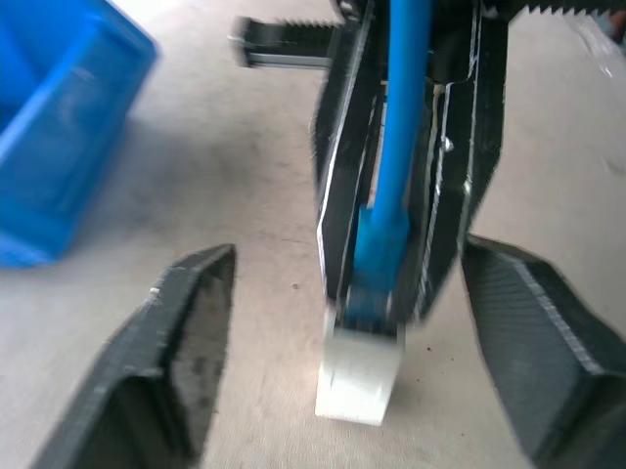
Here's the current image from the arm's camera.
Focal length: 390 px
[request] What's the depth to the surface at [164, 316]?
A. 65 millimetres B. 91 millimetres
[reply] A
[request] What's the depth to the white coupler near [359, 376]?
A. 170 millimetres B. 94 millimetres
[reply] B
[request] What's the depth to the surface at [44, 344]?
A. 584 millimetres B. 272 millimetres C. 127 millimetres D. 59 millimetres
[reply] C
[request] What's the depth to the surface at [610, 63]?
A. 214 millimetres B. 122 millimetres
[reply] A
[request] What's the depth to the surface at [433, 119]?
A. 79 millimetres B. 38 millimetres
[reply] A
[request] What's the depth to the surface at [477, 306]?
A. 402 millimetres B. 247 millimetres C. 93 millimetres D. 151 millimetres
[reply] C
